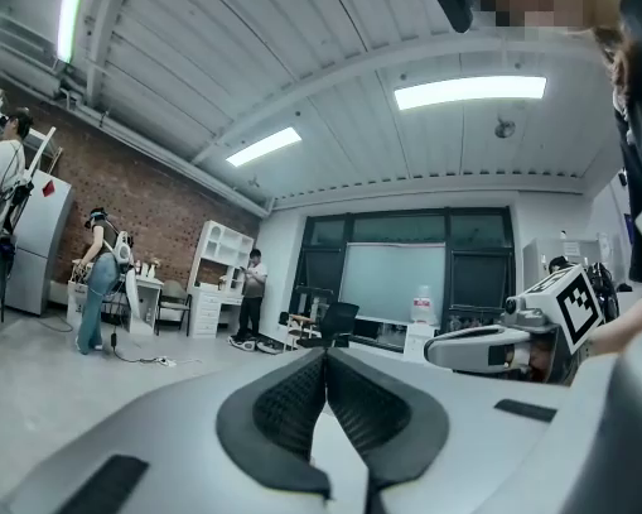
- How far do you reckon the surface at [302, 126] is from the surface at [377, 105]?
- 91.9 cm
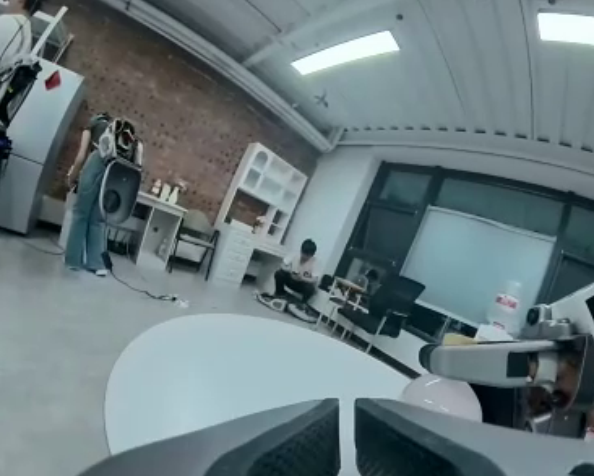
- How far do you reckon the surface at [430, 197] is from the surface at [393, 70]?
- 162.2 cm
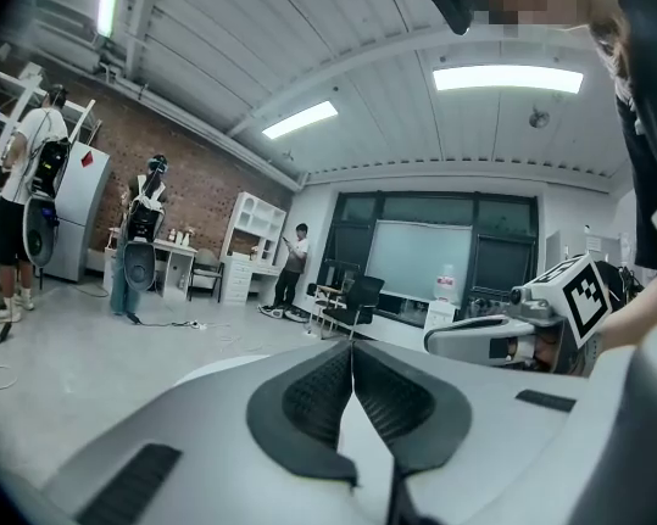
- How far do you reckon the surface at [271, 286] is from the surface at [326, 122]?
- 301.2 cm
